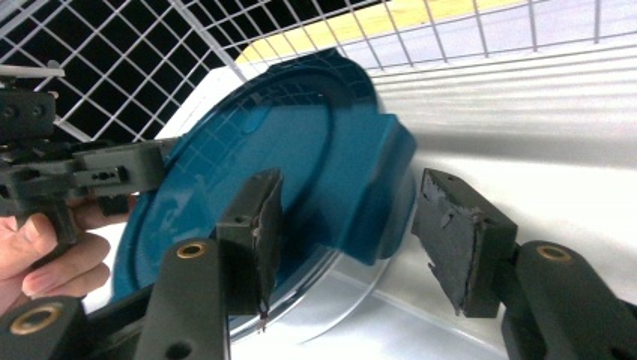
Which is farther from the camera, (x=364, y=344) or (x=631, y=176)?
(x=364, y=344)

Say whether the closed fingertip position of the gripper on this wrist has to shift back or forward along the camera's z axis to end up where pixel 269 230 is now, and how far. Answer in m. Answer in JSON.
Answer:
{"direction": "back", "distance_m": 0.028}

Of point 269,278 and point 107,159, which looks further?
point 107,159

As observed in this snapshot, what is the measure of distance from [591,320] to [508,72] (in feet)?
0.561

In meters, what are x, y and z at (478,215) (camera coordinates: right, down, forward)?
(0.036, 0.008, 0.072)

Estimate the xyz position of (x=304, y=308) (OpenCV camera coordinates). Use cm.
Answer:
(-0.8, 7.2, 18.1)

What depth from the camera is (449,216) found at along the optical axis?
8.2 centimetres

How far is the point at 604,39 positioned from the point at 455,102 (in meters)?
0.073

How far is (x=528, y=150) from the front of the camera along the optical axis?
0.493 ft

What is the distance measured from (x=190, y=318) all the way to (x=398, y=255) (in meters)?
0.128

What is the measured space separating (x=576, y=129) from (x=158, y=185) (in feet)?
0.712

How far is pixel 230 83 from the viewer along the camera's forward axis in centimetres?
47.3

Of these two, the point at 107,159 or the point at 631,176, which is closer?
the point at 631,176

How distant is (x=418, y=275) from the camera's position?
0.151m

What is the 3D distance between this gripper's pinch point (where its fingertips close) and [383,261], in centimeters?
6.8

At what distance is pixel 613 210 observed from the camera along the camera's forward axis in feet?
0.390

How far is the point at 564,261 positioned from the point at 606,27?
0.175 m

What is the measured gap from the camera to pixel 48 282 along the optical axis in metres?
0.180

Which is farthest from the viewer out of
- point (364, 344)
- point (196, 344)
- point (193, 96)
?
point (193, 96)

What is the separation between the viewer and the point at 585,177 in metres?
0.130

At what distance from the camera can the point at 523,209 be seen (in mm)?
136

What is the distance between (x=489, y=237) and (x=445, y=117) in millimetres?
136

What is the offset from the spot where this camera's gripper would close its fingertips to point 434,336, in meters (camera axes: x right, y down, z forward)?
(0.041, 0.061, 0.026)

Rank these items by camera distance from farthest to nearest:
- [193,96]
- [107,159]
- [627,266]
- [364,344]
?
[193,96] → [107,159] → [364,344] → [627,266]

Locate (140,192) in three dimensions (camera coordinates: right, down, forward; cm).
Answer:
(-10.9, 0.8, 20.0)

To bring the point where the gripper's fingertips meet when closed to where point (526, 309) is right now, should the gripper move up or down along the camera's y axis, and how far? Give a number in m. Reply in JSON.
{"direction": "down", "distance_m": 0.018}

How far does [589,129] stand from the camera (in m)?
0.141
